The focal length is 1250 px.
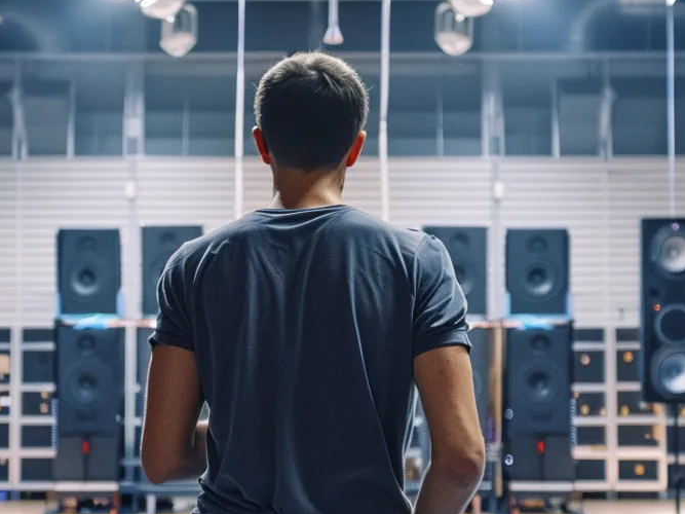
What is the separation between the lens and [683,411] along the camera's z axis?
9.17m

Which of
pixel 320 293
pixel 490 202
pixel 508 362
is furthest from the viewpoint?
pixel 490 202

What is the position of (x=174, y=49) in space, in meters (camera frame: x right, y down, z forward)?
(-1.13, -1.39, 8.32)

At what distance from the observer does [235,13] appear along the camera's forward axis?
32.3 feet

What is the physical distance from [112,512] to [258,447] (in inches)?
277

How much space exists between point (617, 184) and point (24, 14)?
484 centimetres

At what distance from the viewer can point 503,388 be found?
7667 mm

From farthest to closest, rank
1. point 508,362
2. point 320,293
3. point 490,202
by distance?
point 490,202, point 508,362, point 320,293

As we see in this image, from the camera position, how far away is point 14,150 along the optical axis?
973 cm

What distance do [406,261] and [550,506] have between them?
7.50 metres

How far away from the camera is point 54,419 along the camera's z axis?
7666 mm

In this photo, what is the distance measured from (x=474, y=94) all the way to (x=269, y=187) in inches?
70.8

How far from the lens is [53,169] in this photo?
379 inches

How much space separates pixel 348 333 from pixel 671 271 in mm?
5279

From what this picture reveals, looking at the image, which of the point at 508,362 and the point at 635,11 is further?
the point at 635,11

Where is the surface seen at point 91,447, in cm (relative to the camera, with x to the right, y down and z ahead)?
(-157, 119, 780)

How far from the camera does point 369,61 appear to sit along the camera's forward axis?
965 cm

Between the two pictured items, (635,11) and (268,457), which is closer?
(268,457)

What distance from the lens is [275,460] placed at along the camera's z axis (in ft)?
4.16

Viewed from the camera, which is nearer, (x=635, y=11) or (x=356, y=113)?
(x=356, y=113)

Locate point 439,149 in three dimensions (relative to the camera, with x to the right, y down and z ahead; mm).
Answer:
(756, -844, 9814)

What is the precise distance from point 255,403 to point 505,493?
7.22m

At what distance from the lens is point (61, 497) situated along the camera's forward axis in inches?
338
